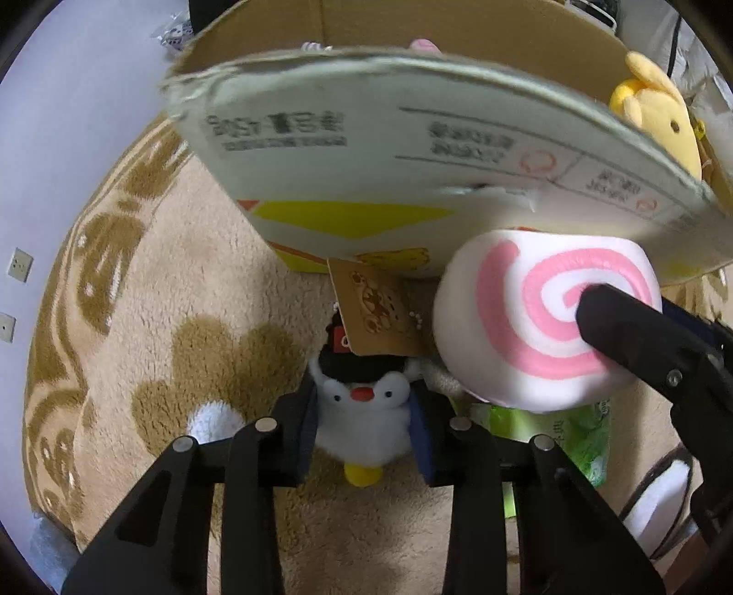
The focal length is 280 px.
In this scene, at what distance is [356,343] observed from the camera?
0.088m

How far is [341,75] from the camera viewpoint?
30 millimetres

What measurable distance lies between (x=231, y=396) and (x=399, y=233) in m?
0.105

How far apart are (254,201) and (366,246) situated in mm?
42

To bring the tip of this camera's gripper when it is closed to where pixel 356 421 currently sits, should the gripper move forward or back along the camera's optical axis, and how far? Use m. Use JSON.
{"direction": "back", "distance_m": 0.031}

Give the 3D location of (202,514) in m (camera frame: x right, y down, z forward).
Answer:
(-0.042, 0.057, 0.049)

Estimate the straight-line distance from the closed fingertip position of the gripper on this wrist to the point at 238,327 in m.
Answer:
0.065

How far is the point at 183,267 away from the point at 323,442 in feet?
0.398

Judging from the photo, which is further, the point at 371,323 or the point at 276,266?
the point at 276,266

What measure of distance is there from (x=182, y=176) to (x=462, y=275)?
193mm

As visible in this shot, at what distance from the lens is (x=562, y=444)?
8.5 centimetres

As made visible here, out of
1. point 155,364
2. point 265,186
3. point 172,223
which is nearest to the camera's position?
point 265,186

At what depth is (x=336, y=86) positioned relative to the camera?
0.107 ft

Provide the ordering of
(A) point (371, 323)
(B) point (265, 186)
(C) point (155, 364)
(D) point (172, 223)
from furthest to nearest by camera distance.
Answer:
(D) point (172, 223) → (C) point (155, 364) → (A) point (371, 323) → (B) point (265, 186)

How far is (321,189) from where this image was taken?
0.063 metres

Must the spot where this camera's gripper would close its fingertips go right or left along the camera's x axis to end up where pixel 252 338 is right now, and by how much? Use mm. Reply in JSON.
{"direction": "left", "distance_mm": 53}

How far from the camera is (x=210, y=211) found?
0.147 m

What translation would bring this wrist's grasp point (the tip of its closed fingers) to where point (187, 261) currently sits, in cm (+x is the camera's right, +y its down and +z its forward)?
(-10.1, -5.6, 0.9)

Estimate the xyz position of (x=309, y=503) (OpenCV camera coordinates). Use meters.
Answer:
(-0.024, 0.094, 0.103)

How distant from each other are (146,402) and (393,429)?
0.129 m

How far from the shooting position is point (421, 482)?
4.28 inches

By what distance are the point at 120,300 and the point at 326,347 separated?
0.479 ft

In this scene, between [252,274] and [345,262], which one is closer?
[345,262]

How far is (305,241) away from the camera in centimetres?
9.6

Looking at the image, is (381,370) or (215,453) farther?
(381,370)

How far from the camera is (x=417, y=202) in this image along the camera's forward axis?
0.214 feet

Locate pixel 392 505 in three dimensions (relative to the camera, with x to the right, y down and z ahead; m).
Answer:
(0.014, 0.096, 0.105)
